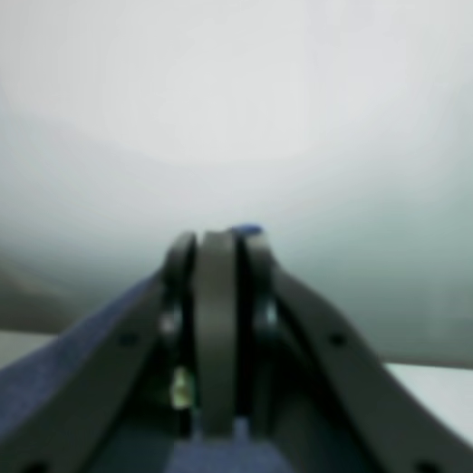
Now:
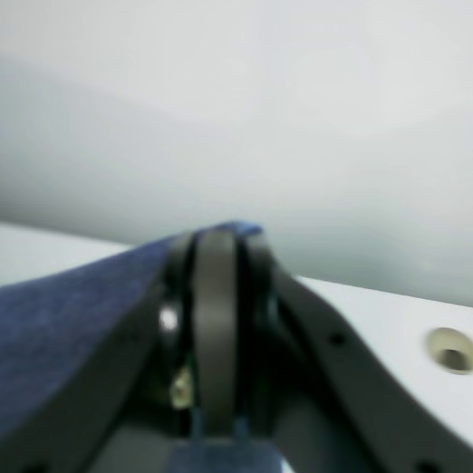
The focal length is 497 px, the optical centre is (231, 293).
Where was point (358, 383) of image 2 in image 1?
on the gripper
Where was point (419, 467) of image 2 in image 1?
on the gripper
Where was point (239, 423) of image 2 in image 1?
on the gripper
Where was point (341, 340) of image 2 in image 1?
on the gripper
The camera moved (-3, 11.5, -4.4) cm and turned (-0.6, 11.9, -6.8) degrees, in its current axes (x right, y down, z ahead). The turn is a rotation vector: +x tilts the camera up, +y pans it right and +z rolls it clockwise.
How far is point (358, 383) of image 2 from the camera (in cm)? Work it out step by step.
Same point in image 1: it moves with the camera, so can't triangulate
Estimated depth ~ 7.2 cm
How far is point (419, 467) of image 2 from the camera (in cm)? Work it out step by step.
Same point in image 1: it moves with the camera, so can't triangulate
Estimated depth ~ 5.9 cm
